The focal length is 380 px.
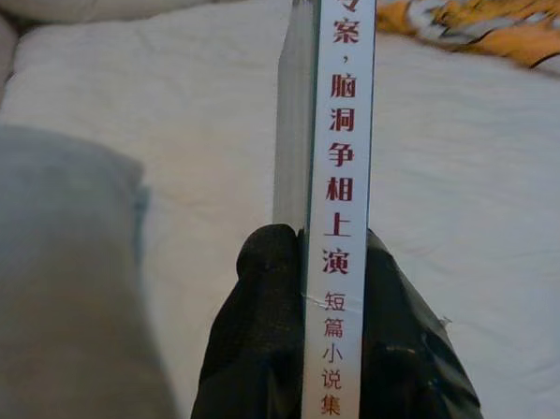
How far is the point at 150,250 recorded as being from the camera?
0.351 meters

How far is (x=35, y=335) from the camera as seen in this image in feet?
0.536

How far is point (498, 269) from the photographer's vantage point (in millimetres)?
333

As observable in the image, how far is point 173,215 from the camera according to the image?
1.273 ft

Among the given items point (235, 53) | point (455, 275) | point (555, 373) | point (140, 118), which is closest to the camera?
point (555, 373)

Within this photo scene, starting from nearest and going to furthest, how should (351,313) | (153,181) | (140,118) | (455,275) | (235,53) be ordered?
1. (351,313)
2. (455,275)
3. (153,181)
4. (140,118)
5. (235,53)

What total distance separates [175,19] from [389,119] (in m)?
0.610

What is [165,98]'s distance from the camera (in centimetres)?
58.9

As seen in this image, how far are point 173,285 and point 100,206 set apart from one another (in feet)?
0.305

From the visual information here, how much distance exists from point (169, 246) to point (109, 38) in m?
0.653

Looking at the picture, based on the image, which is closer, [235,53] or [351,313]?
[351,313]

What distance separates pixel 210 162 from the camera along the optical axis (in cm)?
45.9

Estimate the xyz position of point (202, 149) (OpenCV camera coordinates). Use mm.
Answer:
(-97, -75, 481)

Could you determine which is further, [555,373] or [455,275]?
[455,275]

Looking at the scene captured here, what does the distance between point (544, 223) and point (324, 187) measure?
40.3cm

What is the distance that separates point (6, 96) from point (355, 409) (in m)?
0.737

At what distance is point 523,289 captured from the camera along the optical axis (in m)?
0.317

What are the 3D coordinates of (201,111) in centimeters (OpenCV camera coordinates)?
(-11.4, -14.2, 55.7)

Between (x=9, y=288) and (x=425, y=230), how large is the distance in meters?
0.330

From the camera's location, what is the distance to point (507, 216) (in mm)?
383

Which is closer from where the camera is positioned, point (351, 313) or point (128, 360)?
point (351, 313)

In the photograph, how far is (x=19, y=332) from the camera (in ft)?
0.526

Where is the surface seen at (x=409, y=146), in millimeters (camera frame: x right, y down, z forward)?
(164, -79, 480)
